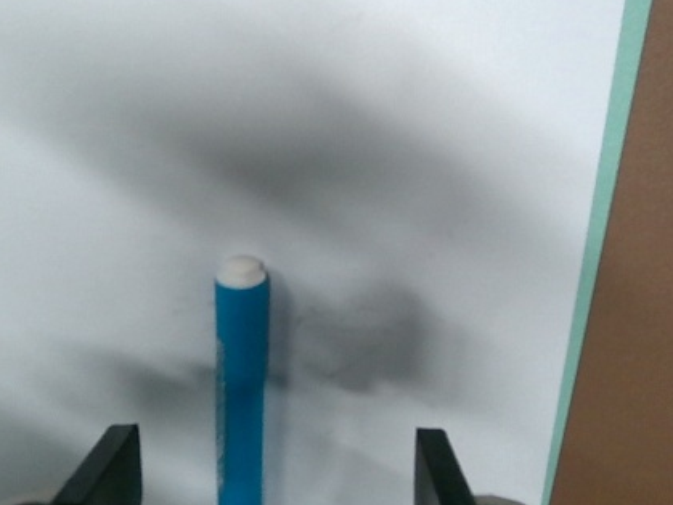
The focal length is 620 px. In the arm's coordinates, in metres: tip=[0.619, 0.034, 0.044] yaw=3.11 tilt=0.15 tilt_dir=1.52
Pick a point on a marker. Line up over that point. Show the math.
Marker: pixel (241, 404)
Going straight down, the gripper lands at: (289, 372)
Error right in the image ≈ -0.016 m
Error up in the image ≈ -0.006 m
Image right, in the arm's axes = (cos(yaw), sin(yaw)) = (cos(3.11), sin(3.11)) = (-1.000, 0.032)
Image up, in the arm's axes = (-sin(yaw), cos(yaw)) = (-0.032, -1.000)
Move = error right × image right + error up × image up = -0.016 × (-1.000, 0.032) + (-0.006) × (-0.032, -1.000) = (0.016, 0.005) m
New position = tip + move = (0.619, 0.034) + (0.016, 0.005) = (0.635, 0.039) m
Distance to move = √(0.016² + 0.005²) = 0.017 m
Lined up before moving (within 0.02 m)? 0.017 < 0.02, so yes
